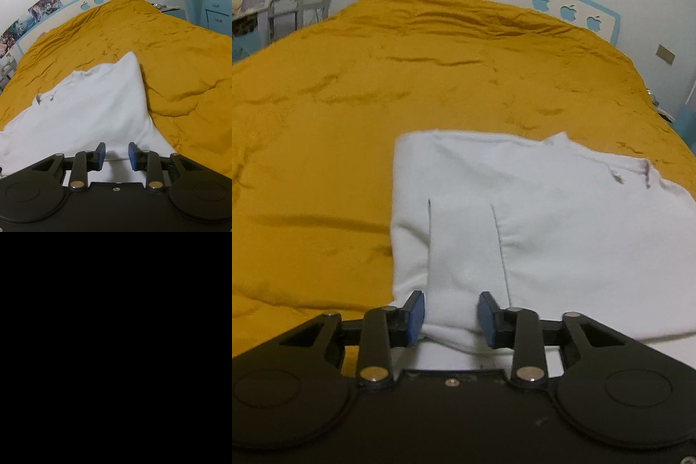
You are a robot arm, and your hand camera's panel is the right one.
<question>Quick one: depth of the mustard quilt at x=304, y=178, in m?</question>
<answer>roughly 0.210 metres</answer>
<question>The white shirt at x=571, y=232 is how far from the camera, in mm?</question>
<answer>roughly 192 millimetres</answer>
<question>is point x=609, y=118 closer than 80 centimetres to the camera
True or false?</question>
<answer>true</answer>
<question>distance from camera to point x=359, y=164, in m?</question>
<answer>roughly 0.236 metres</answer>
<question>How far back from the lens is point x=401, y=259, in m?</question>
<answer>roughly 0.163 metres</answer>
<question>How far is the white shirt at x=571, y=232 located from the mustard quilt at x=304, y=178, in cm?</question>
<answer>roughly 22.8 centimetres</answer>
